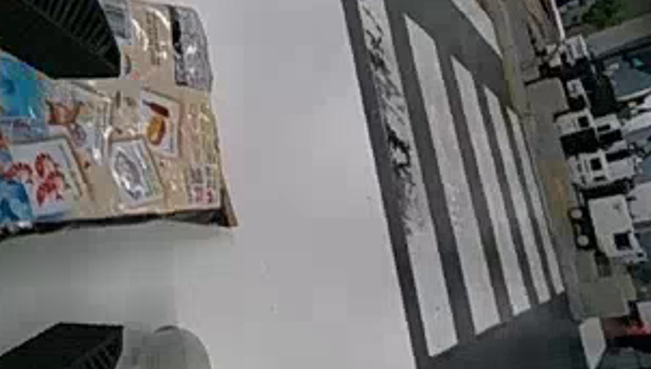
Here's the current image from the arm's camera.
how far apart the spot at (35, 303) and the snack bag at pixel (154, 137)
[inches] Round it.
Close to 5 inches.

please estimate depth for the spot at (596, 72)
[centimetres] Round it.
Somewhere near 866 centimetres.

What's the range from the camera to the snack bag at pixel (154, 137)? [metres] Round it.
Looks like 0.29 metres.

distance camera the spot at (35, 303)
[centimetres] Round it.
About 24 centimetres from the camera.

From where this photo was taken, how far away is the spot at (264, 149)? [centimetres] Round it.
Depth: 44 centimetres.

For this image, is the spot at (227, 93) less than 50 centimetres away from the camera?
yes

